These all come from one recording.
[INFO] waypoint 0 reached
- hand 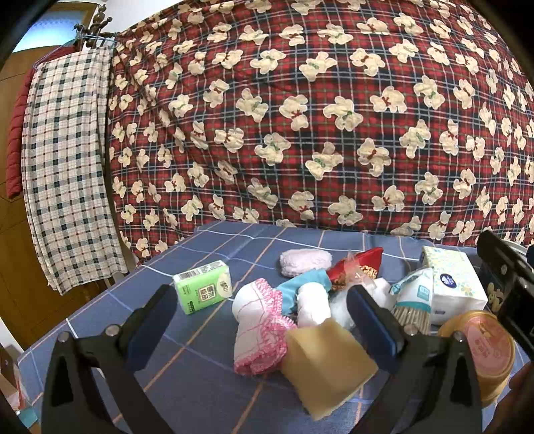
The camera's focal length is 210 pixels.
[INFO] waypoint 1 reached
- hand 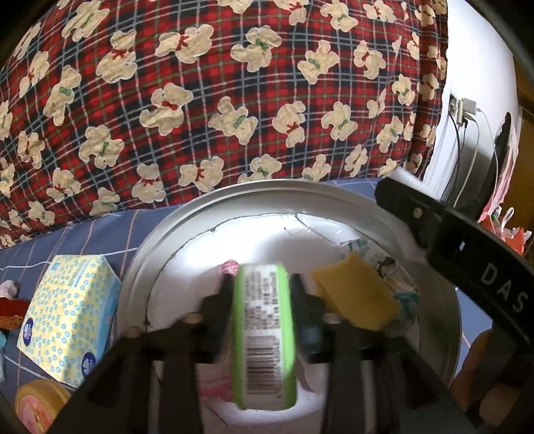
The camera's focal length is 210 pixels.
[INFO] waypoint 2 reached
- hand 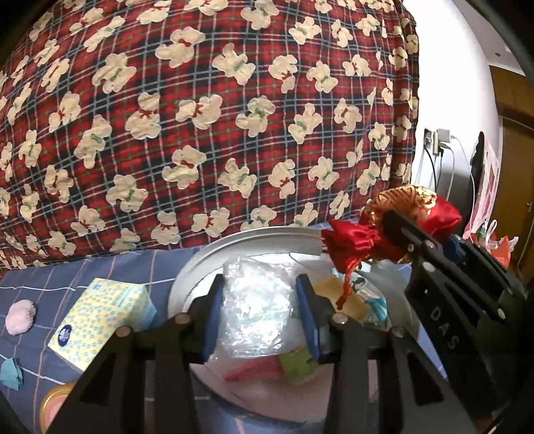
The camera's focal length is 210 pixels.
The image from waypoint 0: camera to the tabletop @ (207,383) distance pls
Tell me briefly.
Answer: About 141 mm.
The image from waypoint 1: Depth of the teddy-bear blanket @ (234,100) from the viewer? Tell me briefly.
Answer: Approximately 245 mm.
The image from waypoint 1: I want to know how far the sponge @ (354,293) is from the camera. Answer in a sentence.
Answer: That's 121 mm.
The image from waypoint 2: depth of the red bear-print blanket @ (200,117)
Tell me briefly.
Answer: 280 mm, roughly.
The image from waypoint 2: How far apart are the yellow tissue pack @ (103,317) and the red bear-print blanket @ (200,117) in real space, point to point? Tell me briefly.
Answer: Somewhere around 307 mm.
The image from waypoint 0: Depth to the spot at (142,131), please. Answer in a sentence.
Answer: The depth is 549 mm.
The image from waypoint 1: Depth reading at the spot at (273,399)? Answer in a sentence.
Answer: The camera is 58 mm from the spot at (273,399).
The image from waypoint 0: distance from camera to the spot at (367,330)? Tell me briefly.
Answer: 78 mm, roughly.
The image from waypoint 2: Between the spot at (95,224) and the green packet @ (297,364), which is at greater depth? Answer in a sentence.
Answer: The spot at (95,224) is further away.
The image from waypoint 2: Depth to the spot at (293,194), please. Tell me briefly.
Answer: Close to 420 mm.
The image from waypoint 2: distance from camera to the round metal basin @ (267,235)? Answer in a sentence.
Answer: It's 318 mm away.
